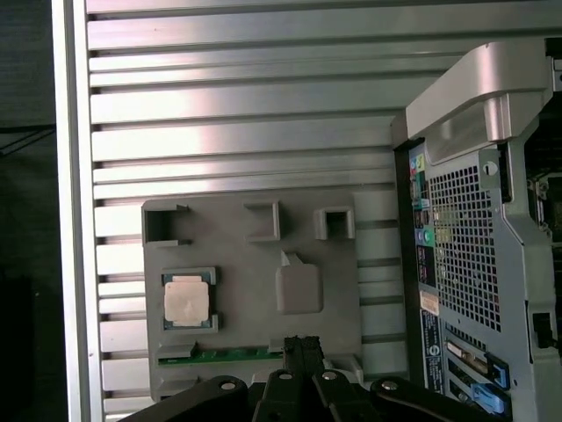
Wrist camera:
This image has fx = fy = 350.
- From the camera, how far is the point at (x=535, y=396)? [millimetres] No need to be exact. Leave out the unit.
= 194
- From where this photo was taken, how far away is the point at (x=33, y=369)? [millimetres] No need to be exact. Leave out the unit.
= 1169
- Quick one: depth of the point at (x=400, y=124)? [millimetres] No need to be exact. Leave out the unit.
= 329
